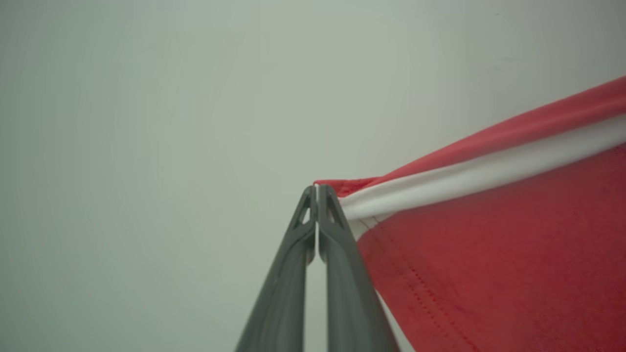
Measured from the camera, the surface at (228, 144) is 457 mm away.
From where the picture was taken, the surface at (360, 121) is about 489 mm away.
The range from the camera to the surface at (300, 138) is 475 mm.
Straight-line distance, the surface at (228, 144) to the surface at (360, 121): 270 mm.
